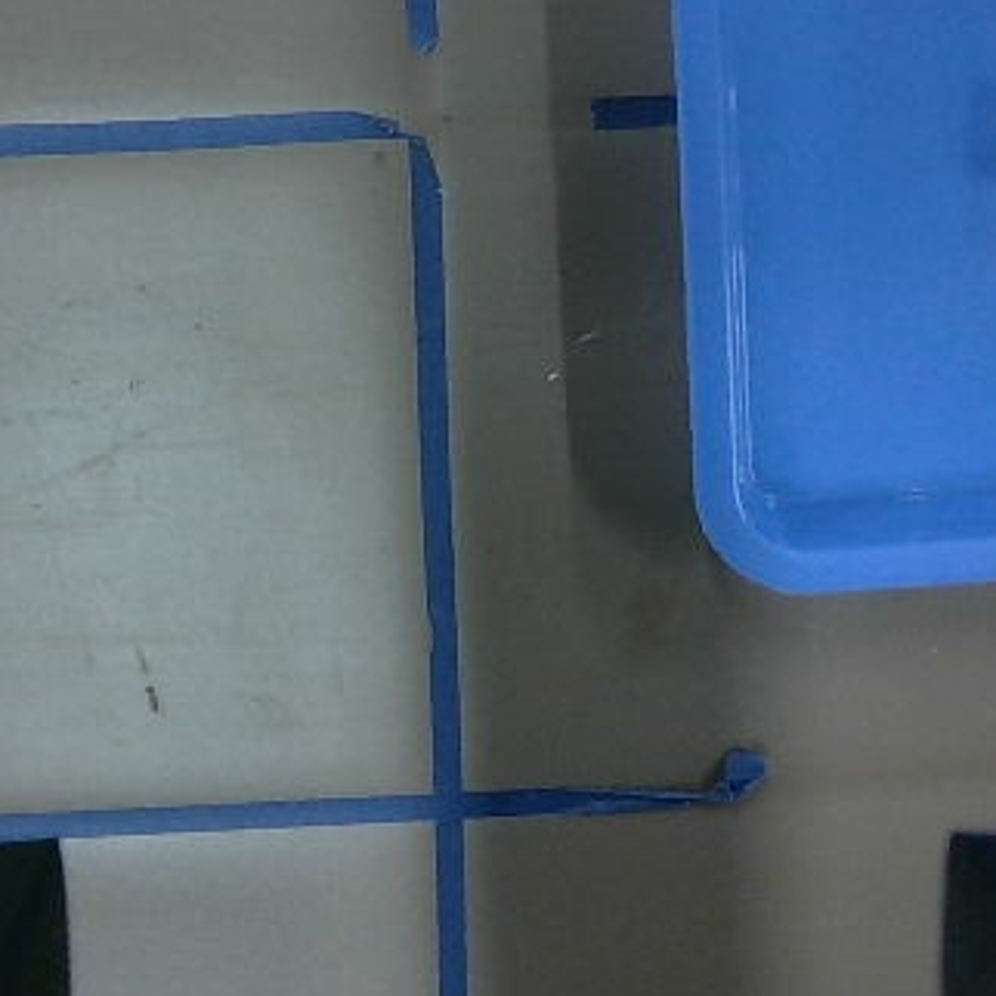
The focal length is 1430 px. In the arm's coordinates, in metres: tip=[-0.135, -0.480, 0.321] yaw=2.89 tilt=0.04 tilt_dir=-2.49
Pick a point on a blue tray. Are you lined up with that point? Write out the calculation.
Blue tray: pixel (966, 375)
Spot straight below the gripper: (423, 425)
Error right in the image ≈ 0.186 m
Error up in the image ≈ 0.013 m
Image right, in the arm's axes = (cos(yaw), sin(yaw)) = (cos(2.89), sin(2.89)) = (-0.969, 0.249)
Image up, in the arm's axes = (-sin(yaw), cos(yaw)) = (-0.249, -0.969)
Move = error right × image right + error up × image up = 0.186 × (-0.969, 0.249) + 0.013 × (-0.249, -0.969) = (-0.183, 0.034) m
Goal = tip + move = (-0.135, -0.480) + (-0.183, 0.034) = (-0.318, -0.446) m
Distance to move = √((-0.183)² + 0.034²) = 0.186 m
Lined up (within 0.02 m)? 0.186 ≥ 0.02, so no
